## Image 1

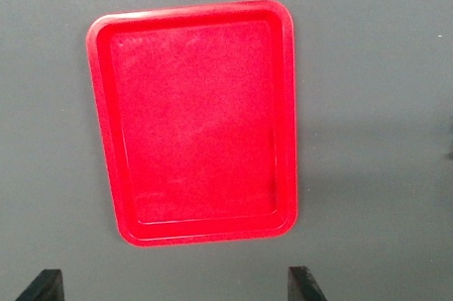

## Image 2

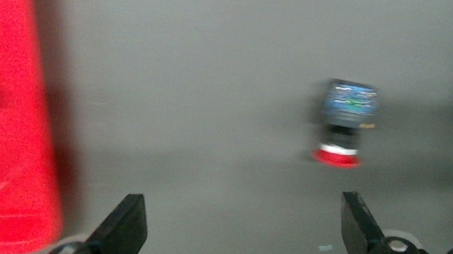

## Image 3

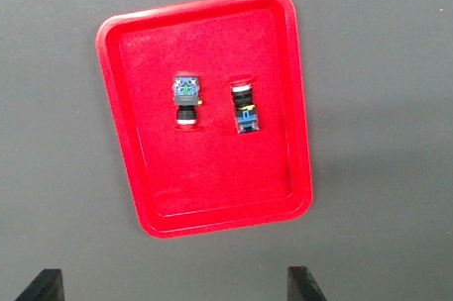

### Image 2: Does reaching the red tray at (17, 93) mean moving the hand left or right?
left

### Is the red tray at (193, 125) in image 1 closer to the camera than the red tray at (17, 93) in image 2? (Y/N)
N

